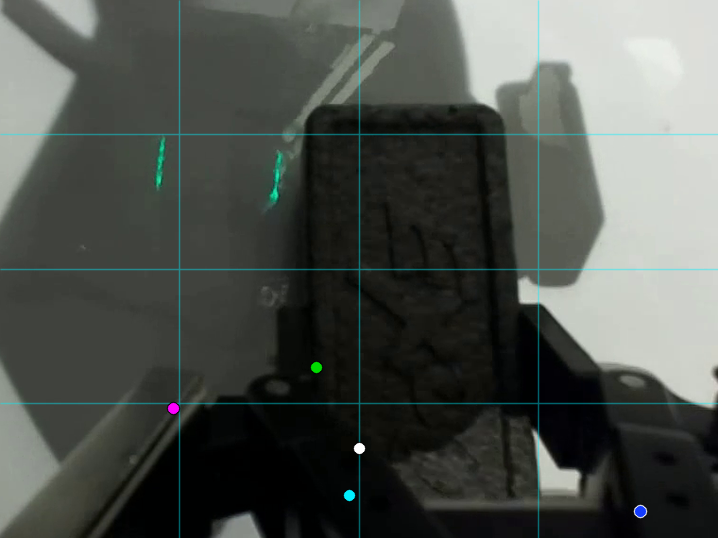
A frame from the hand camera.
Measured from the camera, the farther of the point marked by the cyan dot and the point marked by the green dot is the point marked by the green dot.
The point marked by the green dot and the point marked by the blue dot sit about 83 mm from each other.
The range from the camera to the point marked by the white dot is 98 mm.
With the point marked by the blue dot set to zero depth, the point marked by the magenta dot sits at 22 mm.
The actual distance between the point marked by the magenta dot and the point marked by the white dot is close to 33 mm.
